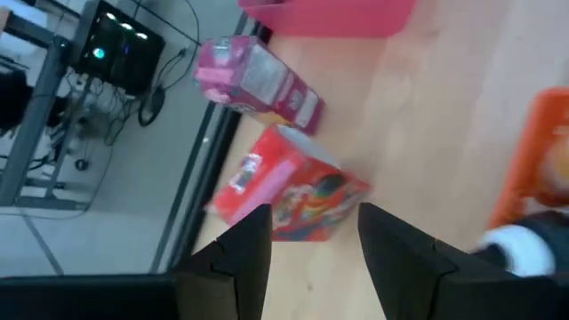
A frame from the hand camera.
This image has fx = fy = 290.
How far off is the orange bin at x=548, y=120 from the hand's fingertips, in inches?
6.4 in

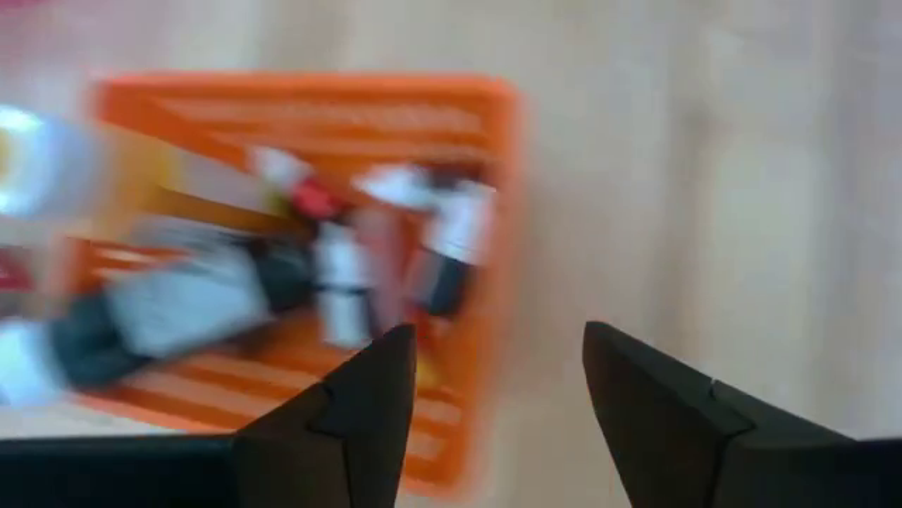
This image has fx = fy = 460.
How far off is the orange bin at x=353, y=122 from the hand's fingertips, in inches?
3.4 in

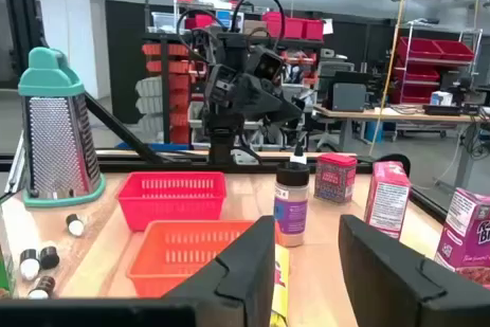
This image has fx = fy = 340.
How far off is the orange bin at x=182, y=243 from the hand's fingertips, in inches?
13.0 in

